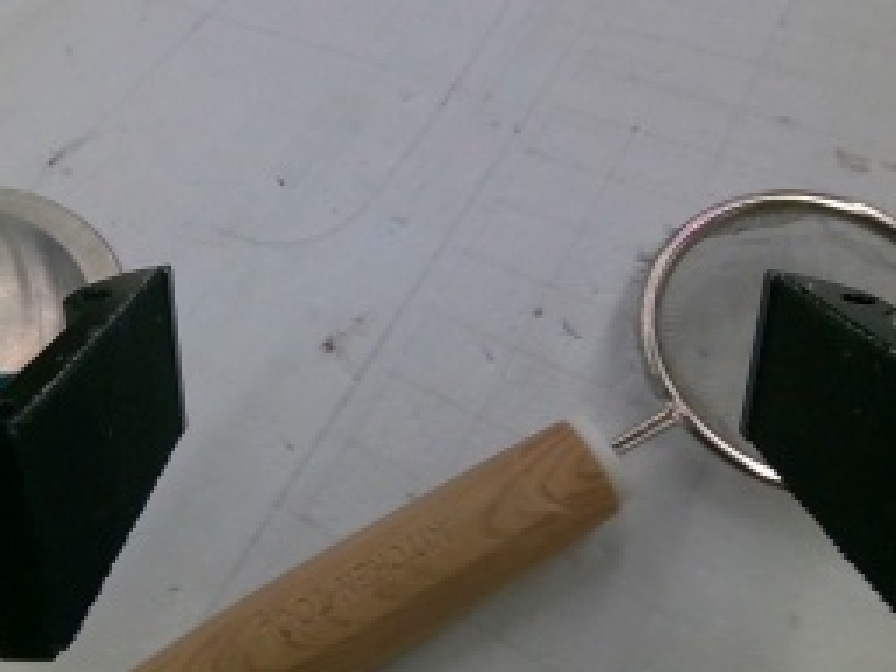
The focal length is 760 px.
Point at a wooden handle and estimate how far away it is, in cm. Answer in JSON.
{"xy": [358, 603], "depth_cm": 14.0}
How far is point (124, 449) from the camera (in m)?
0.084
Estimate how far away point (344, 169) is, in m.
0.226
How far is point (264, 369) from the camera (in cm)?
19.1
